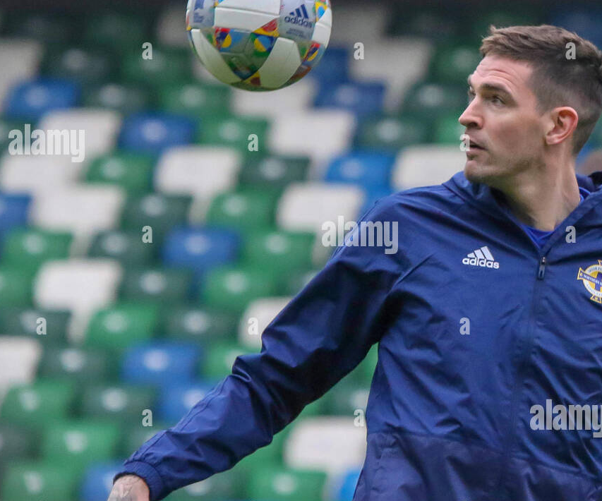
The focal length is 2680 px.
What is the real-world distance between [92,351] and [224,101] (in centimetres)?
568

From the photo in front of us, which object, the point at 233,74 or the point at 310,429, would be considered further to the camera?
the point at 310,429

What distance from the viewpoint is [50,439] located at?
1556 centimetres

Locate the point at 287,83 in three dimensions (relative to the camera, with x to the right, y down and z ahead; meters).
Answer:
(-0.04, -0.47, 7.59)

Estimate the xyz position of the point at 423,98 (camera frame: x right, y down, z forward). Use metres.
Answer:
(0.99, -1.22, 21.49)

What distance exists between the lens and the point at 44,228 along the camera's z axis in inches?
792

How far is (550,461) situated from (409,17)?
1816 cm

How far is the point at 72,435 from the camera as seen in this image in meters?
15.5

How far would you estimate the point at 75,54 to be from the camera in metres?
23.3

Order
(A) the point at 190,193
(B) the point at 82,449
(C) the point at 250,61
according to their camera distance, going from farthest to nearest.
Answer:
(A) the point at 190,193, (B) the point at 82,449, (C) the point at 250,61

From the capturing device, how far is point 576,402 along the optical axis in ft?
17.3

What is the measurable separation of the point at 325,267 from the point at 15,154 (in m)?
16.0

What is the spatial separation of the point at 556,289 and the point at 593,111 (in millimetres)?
675

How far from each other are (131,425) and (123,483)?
1088 cm

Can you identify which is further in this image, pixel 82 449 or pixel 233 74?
pixel 82 449

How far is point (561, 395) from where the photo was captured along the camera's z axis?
526cm

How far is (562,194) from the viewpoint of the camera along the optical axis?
5.79 m

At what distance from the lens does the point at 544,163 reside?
571 centimetres

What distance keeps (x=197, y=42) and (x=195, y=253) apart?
11.5 m

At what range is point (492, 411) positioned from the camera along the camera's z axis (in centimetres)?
516

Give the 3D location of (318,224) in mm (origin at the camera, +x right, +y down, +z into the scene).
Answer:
(127, -186, 19300)

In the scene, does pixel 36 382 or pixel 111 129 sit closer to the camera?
pixel 36 382

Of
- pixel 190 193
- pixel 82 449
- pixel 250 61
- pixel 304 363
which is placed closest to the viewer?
pixel 304 363
